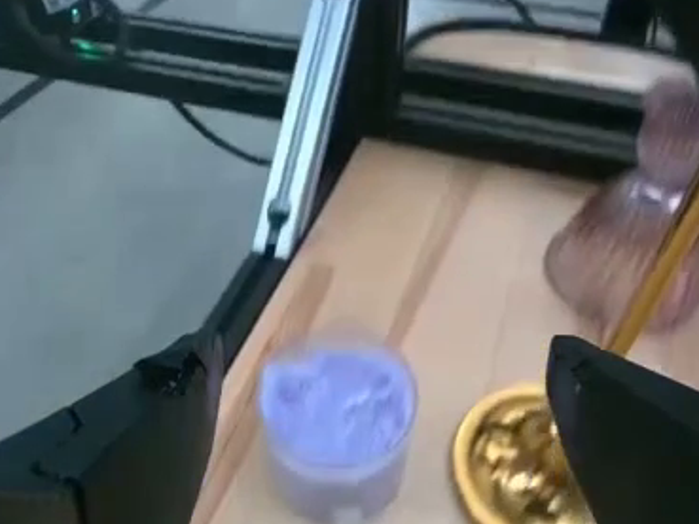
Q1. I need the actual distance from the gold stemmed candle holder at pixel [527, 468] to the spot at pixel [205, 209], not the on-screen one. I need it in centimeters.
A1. Somewhere around 142.6 centimeters.

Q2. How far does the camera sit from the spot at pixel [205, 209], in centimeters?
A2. Its depth is about 156.0 centimeters.

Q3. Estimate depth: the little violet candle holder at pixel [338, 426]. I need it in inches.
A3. Roughly 7.8 inches from the viewpoint.

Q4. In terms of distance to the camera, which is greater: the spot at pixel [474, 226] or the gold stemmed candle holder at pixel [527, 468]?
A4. Probably the spot at pixel [474, 226].

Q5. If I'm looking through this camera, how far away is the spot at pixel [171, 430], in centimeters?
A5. I'd estimate 8.1 centimeters.

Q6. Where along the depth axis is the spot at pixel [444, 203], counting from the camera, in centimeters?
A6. 33.4 centimeters or so.

